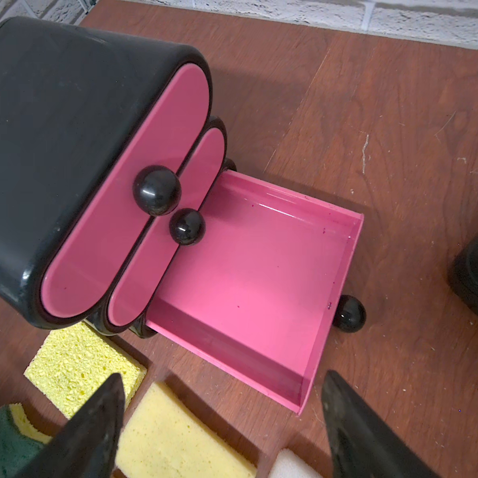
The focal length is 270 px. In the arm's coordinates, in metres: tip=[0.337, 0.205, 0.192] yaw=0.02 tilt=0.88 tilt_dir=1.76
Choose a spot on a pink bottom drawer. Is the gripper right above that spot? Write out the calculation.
Pink bottom drawer: at (249, 291)
Spot straight below the gripper: (261, 370)
Gap right in the image ≈ -0.011 m
Gap up in the image ≈ 0.070 m
Image right, in the arm's axes = (cos(yaw), sin(yaw)) = (cos(0.02), sin(0.02)) = (1.000, 0.020)
Image up, in the arm's axes = (-sin(yaw), cos(yaw)) = (-0.020, 1.000)
Move = gap right * image right + gap up * image up = -0.011 * (1.000, 0.020) + 0.070 * (-0.020, 1.000) = (-0.012, 0.070) m
Goal = tip + move = (0.337, 0.205) + (-0.012, 0.070) = (0.325, 0.275) m
Length of the move = sqrt((-0.012)^2 + 0.070^2) = 0.071 m
Lined up (within 0.02 m)? 0.071 >= 0.02, so no
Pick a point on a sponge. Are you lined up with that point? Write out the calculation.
Sponge: at (76, 360)
Spot straight below the gripper: (261, 370)
Gap right in the image ≈ -0.198 m
Gap up in the image ≈ 0.007 m
Image right, in the arm's axes = (cos(yaw), sin(yaw)) = (cos(0.02), sin(0.02)) = (1.000, 0.020)
Image up, in the arm's axes = (-sin(yaw), cos(yaw)) = (-0.020, 1.000)
Move = gap right * image right + gap up * image up = -0.198 * (1.000, 0.020) + 0.007 * (-0.020, 1.000) = (-0.198, 0.003) m
Goal = tip + move = (0.337, 0.205) + (-0.198, 0.003) = (0.139, 0.208) m
Length of the move = sqrt((-0.198)^2 + 0.003^2) = 0.198 m
Lined up (within 0.02 m)? 0.198 >= 0.02, so no
